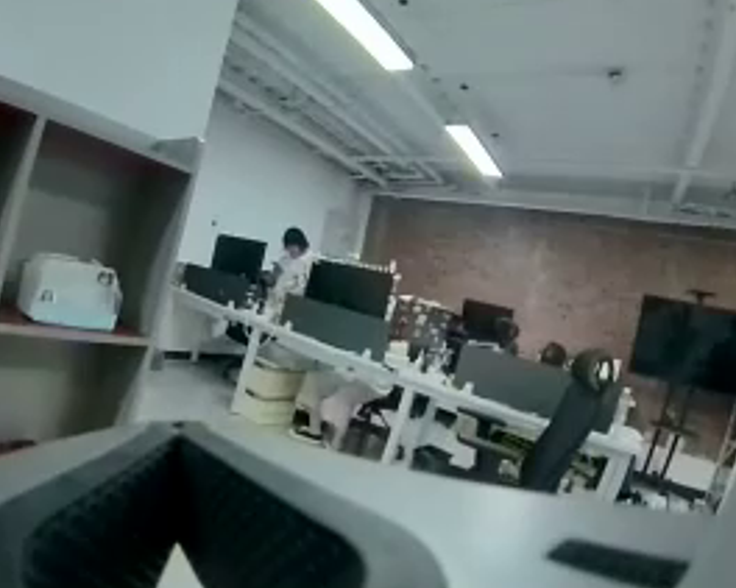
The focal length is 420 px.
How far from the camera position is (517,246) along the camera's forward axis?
499.6 centimetres

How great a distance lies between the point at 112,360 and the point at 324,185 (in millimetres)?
4542

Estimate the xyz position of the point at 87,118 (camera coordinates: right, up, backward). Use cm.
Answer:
(-38.9, 25.8, -47.4)

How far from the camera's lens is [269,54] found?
273.8 centimetres

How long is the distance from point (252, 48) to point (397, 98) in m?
1.390

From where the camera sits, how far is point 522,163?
4.663m

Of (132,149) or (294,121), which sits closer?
(132,149)

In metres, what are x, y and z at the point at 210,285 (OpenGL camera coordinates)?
(-1.231, 0.047, -3.223)

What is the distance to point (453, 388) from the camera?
2.274 meters

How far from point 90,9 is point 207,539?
68.7cm

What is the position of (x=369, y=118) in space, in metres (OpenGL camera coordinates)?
(0.095, 1.664, -3.986)

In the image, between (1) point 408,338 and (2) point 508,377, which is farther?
(1) point 408,338

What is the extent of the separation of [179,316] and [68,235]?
3200 millimetres

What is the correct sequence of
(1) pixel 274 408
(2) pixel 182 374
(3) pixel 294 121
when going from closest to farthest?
1. (1) pixel 274 408
2. (2) pixel 182 374
3. (3) pixel 294 121

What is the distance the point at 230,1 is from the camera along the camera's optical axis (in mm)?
672

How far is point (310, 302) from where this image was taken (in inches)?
107.47

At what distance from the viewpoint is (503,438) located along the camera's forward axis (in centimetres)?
215.8

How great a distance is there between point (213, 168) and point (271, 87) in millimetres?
936

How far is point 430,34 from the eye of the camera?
256.3 centimetres

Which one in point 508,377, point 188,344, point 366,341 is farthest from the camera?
point 188,344

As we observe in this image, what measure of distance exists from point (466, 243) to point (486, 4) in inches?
124.73

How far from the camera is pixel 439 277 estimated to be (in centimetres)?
526.4

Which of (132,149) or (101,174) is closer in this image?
(132,149)
